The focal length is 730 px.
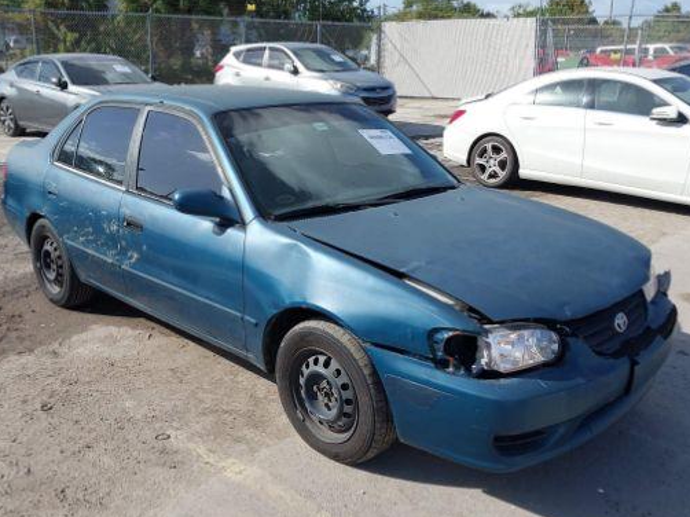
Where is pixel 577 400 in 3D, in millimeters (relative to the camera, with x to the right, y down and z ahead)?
(925, 566, 2931)

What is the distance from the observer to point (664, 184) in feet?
26.1

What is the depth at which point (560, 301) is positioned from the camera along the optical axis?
305cm

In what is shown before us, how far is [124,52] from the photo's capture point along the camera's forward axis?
20106 millimetres

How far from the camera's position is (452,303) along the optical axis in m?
2.96

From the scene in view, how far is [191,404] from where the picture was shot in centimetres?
390

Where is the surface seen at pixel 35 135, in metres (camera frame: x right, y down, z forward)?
(-5.95, -2.36, 13.91)

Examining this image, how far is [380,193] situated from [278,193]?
62 cm

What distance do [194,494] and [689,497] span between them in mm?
2138

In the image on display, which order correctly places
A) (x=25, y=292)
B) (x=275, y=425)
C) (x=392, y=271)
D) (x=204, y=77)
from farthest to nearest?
(x=204, y=77) → (x=25, y=292) → (x=275, y=425) → (x=392, y=271)

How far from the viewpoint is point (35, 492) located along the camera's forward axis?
3.12 metres

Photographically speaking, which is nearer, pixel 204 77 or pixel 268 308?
pixel 268 308

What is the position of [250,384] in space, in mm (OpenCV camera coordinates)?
(-534, 714, 4127)

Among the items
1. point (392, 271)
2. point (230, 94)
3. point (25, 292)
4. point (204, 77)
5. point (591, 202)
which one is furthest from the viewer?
point (204, 77)

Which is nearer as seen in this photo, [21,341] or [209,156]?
[209,156]

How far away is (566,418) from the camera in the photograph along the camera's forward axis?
293cm

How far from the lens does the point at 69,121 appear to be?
5030mm

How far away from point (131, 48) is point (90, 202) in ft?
55.3

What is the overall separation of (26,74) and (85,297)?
9507mm

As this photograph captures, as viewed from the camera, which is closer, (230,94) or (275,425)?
(275,425)

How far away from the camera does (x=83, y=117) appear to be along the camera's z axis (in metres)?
4.89

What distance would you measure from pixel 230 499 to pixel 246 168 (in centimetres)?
164

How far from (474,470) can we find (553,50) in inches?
844
